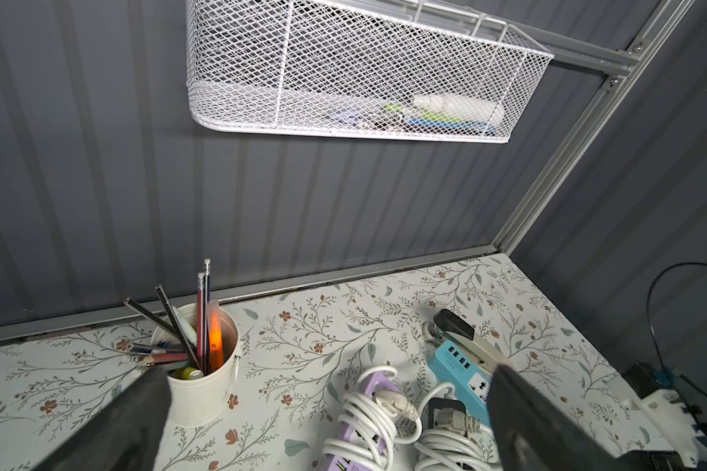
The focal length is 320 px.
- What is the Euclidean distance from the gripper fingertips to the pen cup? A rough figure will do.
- 341 mm
